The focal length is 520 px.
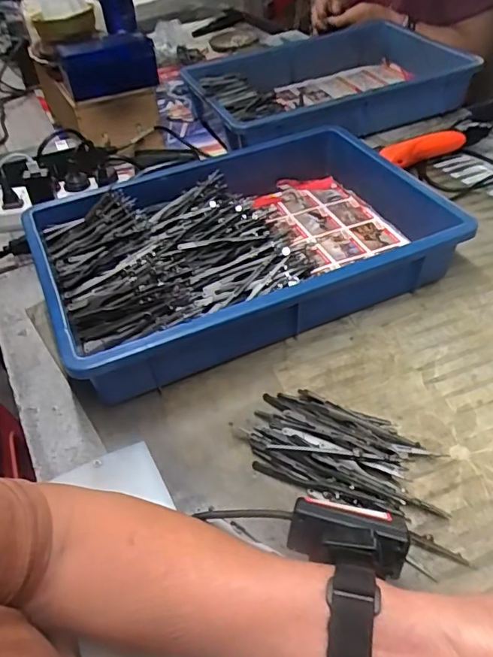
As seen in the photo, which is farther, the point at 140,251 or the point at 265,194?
the point at 265,194

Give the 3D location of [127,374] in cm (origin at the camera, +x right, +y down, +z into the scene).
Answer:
(-10.5, 4.1, 45.6)

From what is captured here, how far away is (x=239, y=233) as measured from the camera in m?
0.57

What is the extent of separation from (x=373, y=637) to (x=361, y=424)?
0.661ft

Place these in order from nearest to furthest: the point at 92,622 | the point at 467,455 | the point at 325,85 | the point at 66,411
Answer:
the point at 92,622 < the point at 467,455 < the point at 66,411 < the point at 325,85

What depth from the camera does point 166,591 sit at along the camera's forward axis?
0.890 ft

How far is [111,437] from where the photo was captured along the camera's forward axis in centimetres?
46.4

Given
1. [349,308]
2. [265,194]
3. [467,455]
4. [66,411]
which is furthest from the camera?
[265,194]

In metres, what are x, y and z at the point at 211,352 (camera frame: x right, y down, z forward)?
(-0.033, 0.023, 0.491)

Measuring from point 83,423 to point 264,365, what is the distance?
0.18 meters

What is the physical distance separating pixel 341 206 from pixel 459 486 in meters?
0.41

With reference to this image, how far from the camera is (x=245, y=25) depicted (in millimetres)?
1247

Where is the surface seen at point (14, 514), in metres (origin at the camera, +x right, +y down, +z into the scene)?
(-0.119, 0.096, 0.268)

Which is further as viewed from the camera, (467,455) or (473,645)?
(467,455)

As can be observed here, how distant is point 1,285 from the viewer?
0.63 m

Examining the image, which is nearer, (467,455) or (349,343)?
(467,455)

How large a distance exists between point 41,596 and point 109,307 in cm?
27.4

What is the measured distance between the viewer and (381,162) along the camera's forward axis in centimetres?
66.1

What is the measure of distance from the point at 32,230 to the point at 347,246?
0.37 meters

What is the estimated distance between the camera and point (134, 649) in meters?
0.34

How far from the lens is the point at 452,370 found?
1.647ft

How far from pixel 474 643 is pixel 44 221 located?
0.59 metres

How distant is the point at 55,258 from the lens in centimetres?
56.9
